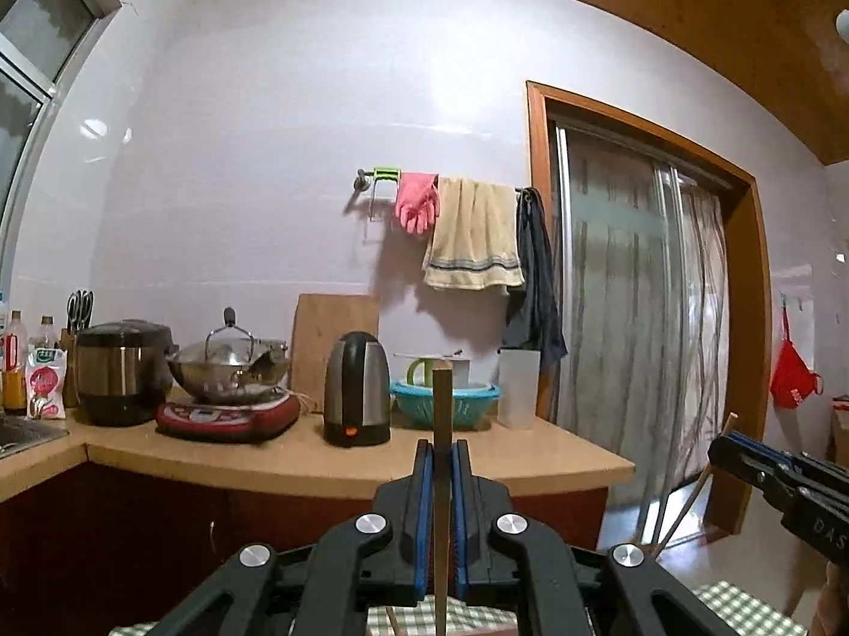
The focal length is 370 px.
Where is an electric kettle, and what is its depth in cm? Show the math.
Pixel: (357, 396)
Edge pixels: (323, 389), (390, 389)
Size in pixels = 390 - 323 = 67 px
True size ≈ 14.1 cm
Distance = focal length · true size / size in pixels = 370 · 14.1 / 67 = 77.9 cm
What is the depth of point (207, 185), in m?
1.009
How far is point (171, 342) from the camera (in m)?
0.813
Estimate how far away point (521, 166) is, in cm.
118.7
